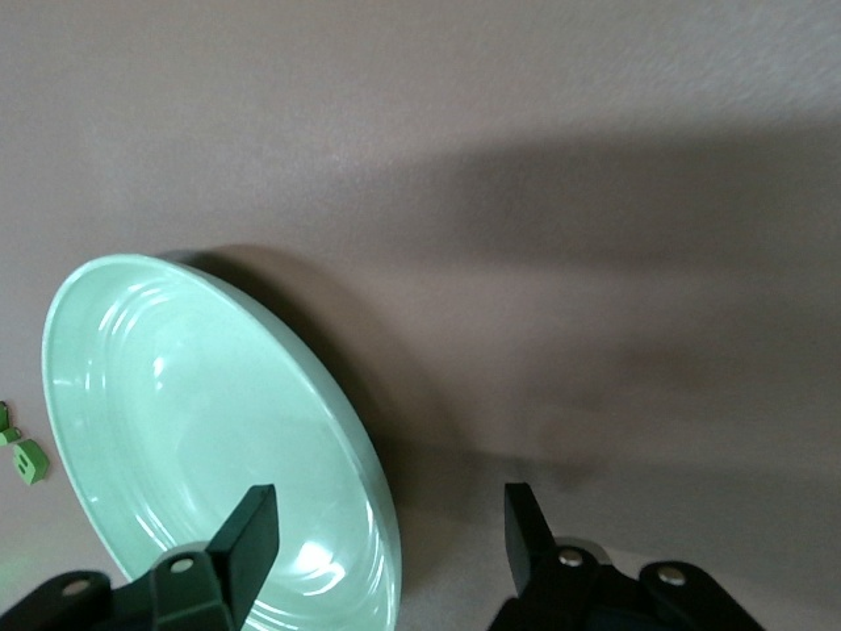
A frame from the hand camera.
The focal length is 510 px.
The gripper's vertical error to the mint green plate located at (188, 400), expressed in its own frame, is 0.02 meters up.
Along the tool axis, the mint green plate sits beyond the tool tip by 0.06 meters.
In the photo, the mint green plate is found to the left of the gripper.
